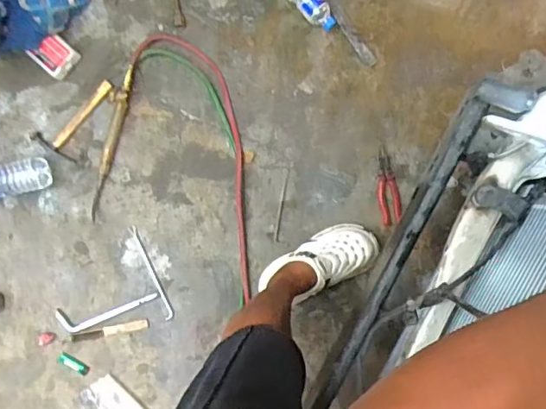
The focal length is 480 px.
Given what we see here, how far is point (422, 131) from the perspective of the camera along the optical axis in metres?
1.202

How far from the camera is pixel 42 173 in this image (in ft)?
4.124

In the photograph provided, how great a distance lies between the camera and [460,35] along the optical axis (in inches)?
46.75

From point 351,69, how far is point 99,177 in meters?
0.699

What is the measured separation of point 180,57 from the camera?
1.240 meters

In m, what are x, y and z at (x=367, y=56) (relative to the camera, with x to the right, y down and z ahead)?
(0.235, -0.368, 1.199)

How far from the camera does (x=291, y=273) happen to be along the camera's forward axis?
1.063 meters

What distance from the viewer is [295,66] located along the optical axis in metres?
1.227

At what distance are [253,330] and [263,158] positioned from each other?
55.1 centimetres

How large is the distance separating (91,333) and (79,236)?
0.818 feet

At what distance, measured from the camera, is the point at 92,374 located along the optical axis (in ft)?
4.079

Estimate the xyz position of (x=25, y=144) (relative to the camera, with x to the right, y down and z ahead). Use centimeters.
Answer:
(-64.6, -15.7, 127.8)

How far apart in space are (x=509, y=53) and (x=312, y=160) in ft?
1.784

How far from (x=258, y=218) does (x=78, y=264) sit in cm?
48.2

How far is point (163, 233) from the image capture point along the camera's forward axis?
1248 mm

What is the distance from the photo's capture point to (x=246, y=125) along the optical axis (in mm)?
1232

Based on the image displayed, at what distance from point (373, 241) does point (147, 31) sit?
0.780 meters

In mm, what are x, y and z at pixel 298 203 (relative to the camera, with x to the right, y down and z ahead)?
(64, -3, 1219)
